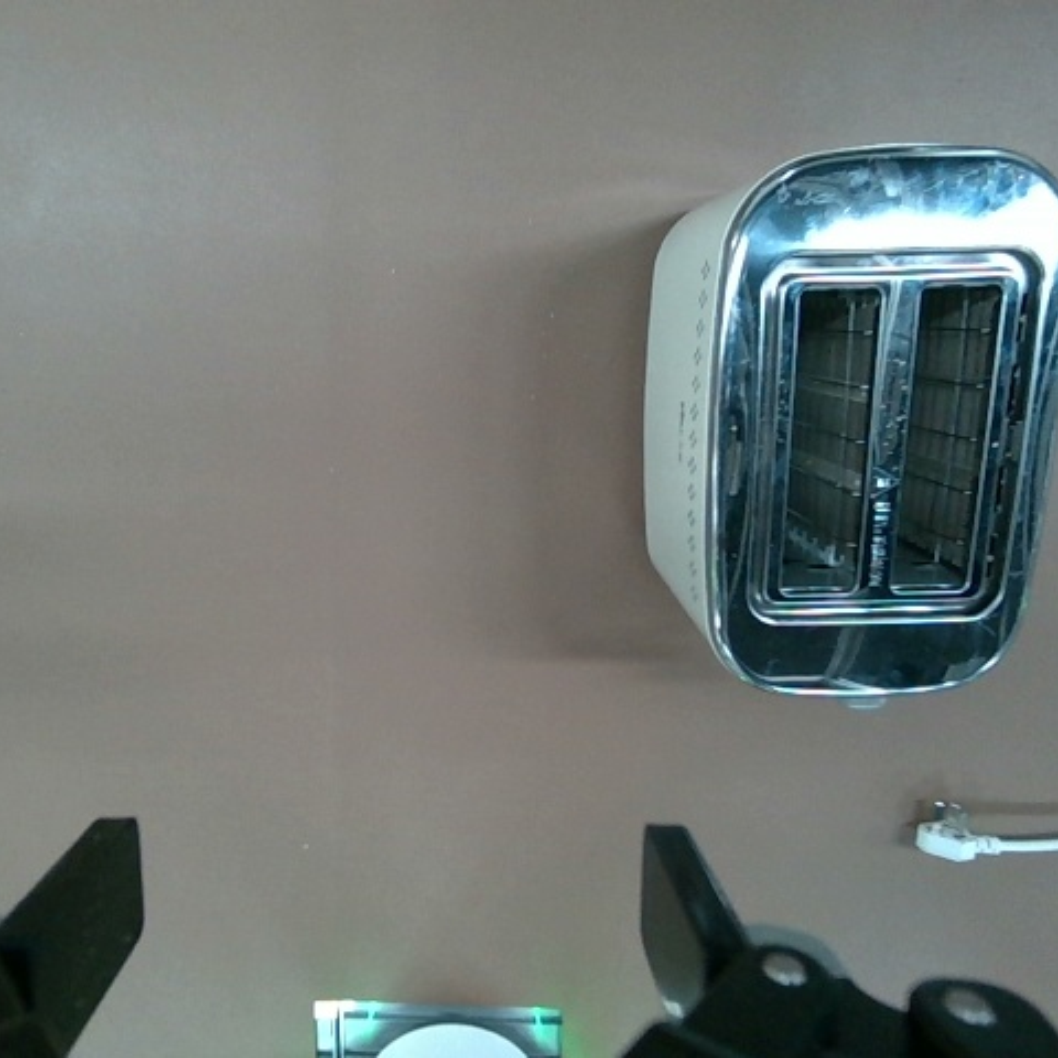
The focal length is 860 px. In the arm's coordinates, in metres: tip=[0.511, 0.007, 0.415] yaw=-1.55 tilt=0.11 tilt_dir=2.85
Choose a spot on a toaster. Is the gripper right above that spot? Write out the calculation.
Toaster: at (880, 422)
Spot straight below the gripper: (453, 485)
Error right in the picture ≈ 0.198 m
Error up in the picture ≈ 0.055 m
Picture right, in the arm's axes = (cos(yaw), sin(yaw)) = (cos(-1.55), sin(-1.55)) = (0.021, -1.000)
Picture up, in the arm's axes = (-sin(yaw), cos(yaw)) = (1.000, 0.021)
Move = error right * picture right + error up * picture up = 0.198 * (0.021, -1.000) + 0.055 * (1.000, 0.021) = (0.059, -0.197) m
New position = tip + move = (0.511, 0.007) + (0.059, -0.197) = (0.570, -0.190) m
Length of the move = sqrt(0.059^2 + (-0.197)^2) = 0.206 m
Lined up (within 0.02 m)? 0.206 >= 0.02, so no
